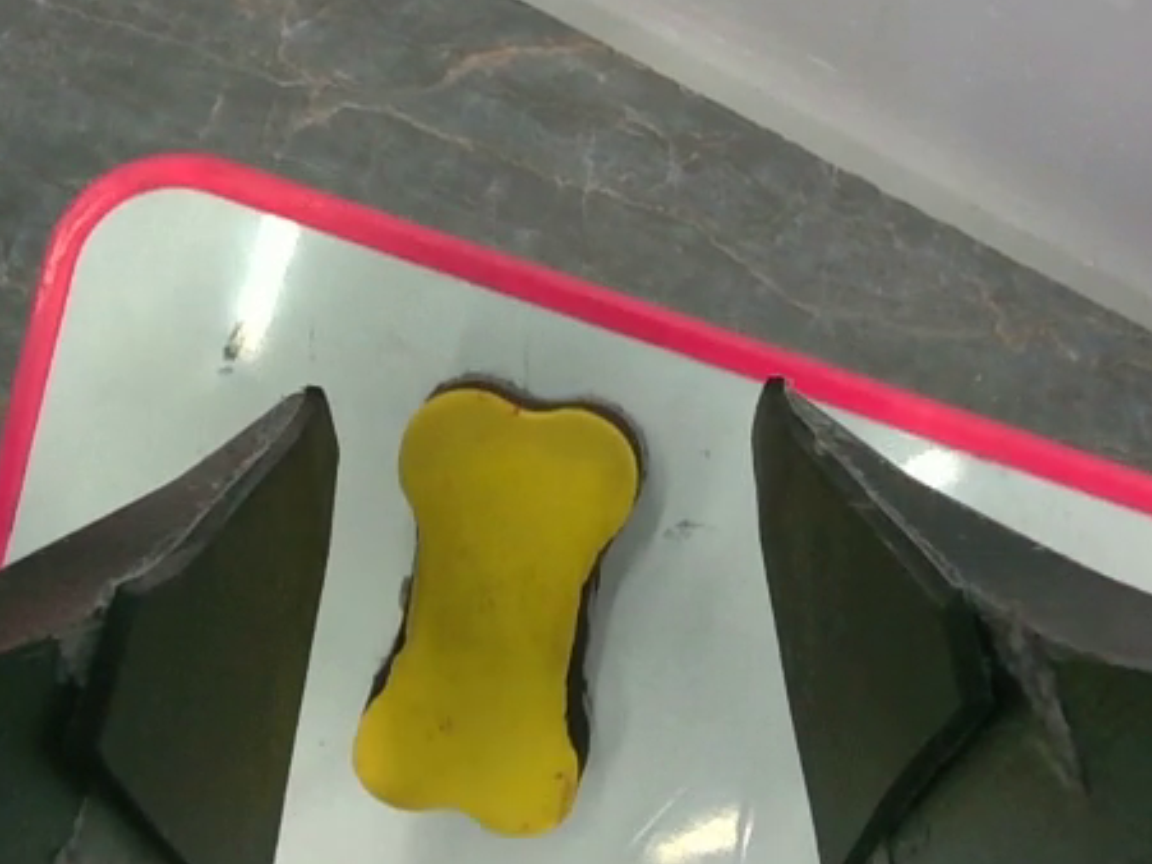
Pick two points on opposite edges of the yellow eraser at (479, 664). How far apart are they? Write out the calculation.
Actual size ≈ 6.4 cm
Edges: (450, 809), (532, 408)
Size in the image = √((532 − 450)² + (809 − 408)²) = 409 px
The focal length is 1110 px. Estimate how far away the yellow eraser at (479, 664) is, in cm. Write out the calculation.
Depth = focal length × actual size / size in the image = 1110 × 6.4 / 409 = 17.4 cm
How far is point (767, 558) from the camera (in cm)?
13.8
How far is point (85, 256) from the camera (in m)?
0.187
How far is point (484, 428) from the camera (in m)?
0.171
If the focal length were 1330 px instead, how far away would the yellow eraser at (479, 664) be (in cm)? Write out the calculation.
Depth = focal length × actual size / size in the image = 1330 × 6.4 / 409 = 20.8 cm
